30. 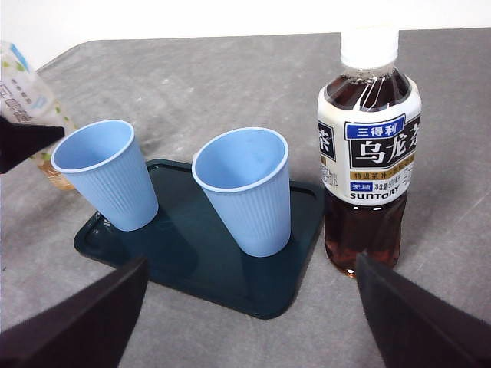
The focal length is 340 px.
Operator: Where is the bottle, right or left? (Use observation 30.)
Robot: right
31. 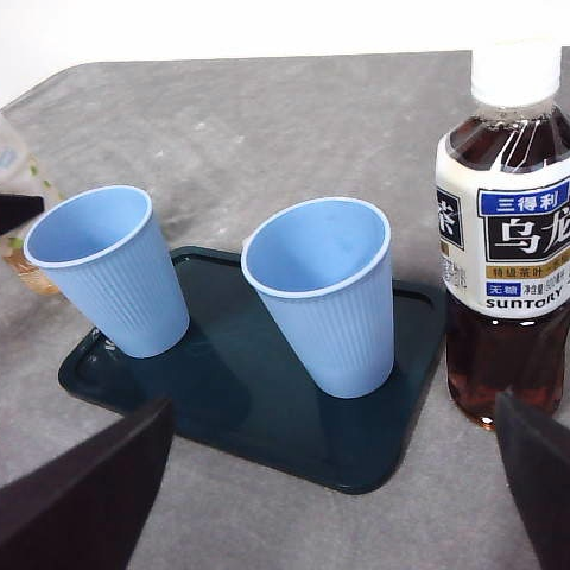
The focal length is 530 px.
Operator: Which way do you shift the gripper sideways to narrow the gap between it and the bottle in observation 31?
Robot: right
